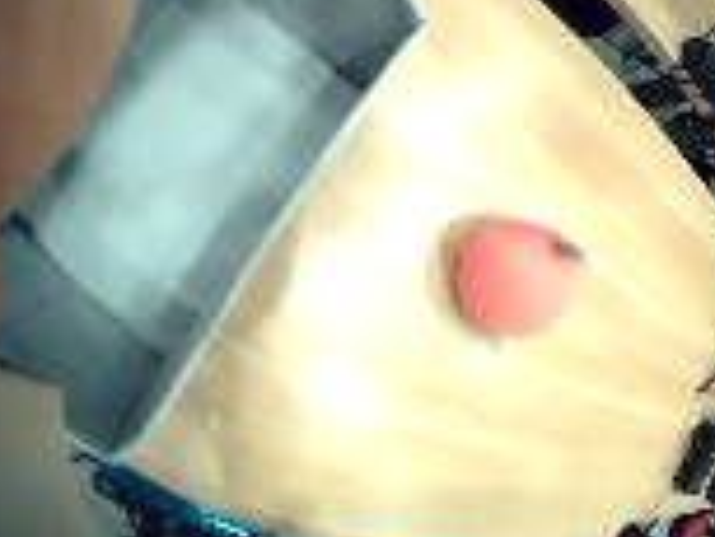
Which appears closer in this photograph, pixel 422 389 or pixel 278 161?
pixel 278 161

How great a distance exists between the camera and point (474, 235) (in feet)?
1.059

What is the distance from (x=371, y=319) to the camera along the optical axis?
36.8cm

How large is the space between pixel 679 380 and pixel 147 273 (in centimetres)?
81.4

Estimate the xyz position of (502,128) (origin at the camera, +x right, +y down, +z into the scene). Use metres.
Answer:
(0.164, -0.152, 0.357)

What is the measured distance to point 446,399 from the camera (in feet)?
1.313

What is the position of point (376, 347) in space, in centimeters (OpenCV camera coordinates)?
(1.7, 8.0, 37.4)

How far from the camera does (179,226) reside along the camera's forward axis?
1.021 ft

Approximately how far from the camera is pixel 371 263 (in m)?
0.357

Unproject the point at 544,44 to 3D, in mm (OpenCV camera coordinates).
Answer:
(240, -277, 347)

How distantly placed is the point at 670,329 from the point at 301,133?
0.643 metres

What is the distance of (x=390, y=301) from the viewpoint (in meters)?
0.368

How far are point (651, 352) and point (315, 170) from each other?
0.601m

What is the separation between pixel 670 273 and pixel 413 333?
44.7cm

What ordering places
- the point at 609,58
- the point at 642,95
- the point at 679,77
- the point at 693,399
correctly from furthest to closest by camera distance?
the point at 609,58 → the point at 642,95 → the point at 693,399 → the point at 679,77

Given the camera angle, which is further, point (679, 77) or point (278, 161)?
point (679, 77)

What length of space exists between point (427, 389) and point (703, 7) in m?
0.814

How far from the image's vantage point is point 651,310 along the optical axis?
17.92 inches

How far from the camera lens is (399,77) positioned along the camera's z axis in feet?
1.070

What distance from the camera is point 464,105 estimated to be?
34.4 cm

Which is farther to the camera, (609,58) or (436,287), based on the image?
(609,58)

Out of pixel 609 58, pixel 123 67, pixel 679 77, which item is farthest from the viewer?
pixel 609 58

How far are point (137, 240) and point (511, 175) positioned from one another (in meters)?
0.387
